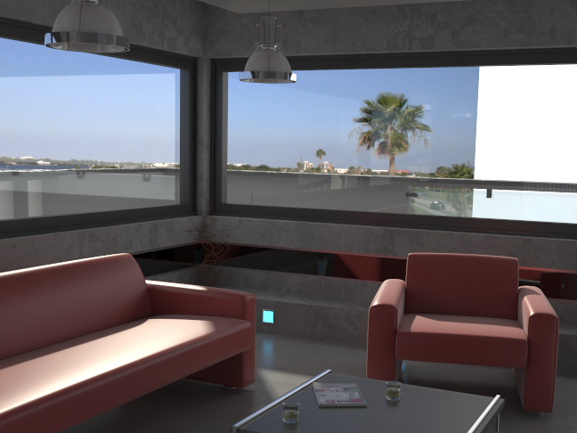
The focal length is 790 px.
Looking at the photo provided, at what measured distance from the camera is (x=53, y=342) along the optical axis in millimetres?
4625

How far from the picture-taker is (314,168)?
287 inches

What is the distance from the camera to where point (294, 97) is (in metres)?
7.34

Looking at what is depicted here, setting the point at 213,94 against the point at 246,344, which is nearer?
the point at 246,344

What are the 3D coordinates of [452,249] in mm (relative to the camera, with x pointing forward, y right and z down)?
(6567, 1376, 280)

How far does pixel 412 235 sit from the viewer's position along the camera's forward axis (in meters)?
6.72

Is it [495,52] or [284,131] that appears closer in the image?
[495,52]

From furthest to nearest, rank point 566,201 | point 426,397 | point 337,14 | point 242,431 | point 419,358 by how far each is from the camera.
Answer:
point 337,14
point 566,201
point 419,358
point 426,397
point 242,431

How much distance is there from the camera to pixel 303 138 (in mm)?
7327

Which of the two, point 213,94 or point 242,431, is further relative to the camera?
point 213,94

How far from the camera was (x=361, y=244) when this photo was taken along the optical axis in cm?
694

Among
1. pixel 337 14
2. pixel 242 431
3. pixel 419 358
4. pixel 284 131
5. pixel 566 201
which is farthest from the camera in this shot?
pixel 284 131

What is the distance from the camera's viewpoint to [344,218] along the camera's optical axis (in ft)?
23.4

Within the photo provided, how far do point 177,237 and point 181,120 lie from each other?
1.11 m

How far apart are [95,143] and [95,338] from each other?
2267 millimetres

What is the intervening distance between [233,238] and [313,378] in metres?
3.52

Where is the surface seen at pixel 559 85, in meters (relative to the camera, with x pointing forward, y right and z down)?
(6.28, 2.16, -1.05)

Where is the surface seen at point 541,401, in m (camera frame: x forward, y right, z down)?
(4.81, 1.57, 1.15)

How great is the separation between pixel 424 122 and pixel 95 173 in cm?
279

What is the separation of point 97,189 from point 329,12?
2492 mm

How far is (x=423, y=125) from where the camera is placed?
6806 mm

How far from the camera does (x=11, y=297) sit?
443cm

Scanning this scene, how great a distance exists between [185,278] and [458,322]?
307 cm
